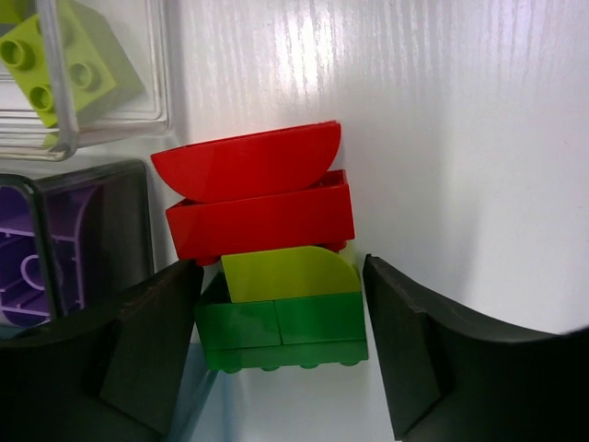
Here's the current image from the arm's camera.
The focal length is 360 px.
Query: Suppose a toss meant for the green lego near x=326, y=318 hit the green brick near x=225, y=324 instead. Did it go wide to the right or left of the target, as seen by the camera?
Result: Left
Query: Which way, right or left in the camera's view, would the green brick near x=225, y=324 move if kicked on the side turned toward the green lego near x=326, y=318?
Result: Left
